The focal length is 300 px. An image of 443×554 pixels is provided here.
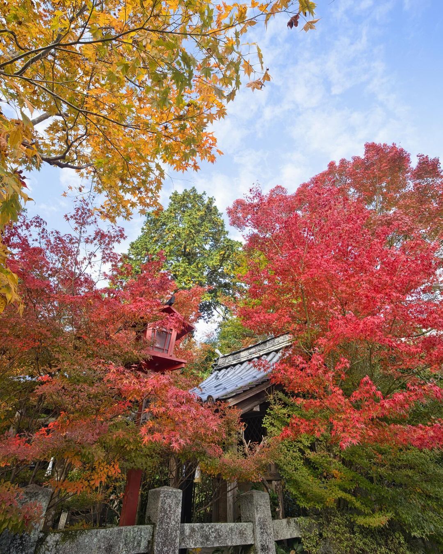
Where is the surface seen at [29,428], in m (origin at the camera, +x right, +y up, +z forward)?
(-2.91, -2.29, 4.58)

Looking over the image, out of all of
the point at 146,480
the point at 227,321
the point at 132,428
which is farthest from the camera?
the point at 227,321

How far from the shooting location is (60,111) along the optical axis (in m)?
3.85

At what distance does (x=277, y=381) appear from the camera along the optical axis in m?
5.71

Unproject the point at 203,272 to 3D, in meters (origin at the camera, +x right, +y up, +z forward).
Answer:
(-1.23, 0.32, 20.78)

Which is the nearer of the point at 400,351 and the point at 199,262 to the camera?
the point at 400,351

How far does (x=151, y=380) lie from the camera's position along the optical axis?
3.92 meters

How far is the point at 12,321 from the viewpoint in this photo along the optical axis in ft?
12.9

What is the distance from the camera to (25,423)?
4707 mm

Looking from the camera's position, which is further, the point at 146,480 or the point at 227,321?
the point at 227,321

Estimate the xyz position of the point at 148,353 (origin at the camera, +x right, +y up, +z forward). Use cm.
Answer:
(-150, -157, 620)

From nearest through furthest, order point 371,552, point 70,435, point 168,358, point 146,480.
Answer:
point 70,435 < point 371,552 < point 146,480 < point 168,358

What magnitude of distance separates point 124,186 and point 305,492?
19.9ft

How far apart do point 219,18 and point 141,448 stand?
5293 millimetres

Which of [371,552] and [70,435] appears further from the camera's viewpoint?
[371,552]

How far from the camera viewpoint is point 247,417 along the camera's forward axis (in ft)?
24.6

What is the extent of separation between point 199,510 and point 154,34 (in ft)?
22.3

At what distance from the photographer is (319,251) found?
6.39 metres

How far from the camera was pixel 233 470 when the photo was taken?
4508 mm

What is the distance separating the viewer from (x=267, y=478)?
6059 millimetres

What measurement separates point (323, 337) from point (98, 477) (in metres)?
4.16

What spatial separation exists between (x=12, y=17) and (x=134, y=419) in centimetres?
594

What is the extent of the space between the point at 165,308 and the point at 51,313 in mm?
3340
